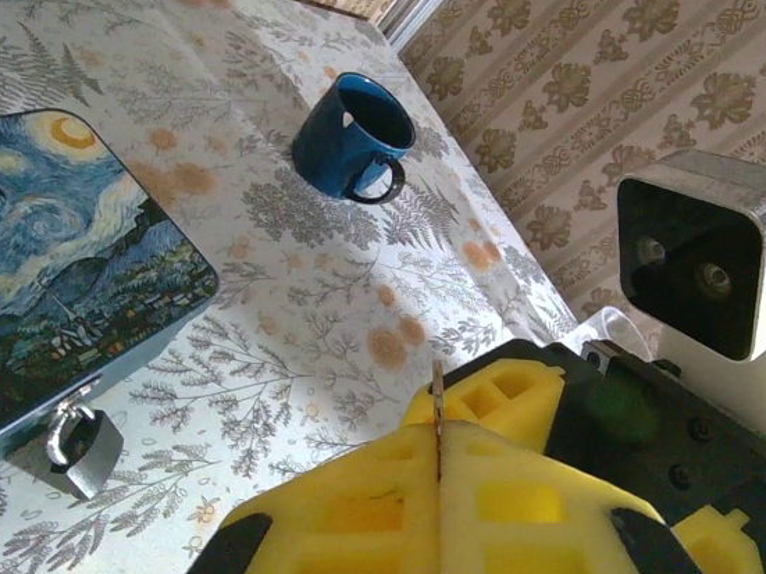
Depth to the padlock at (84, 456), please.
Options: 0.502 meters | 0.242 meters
0.242 meters
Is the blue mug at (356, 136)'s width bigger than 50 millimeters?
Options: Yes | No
Yes
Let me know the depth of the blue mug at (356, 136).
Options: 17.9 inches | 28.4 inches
17.9 inches
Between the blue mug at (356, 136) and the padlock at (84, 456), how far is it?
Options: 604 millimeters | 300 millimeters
300 millimeters
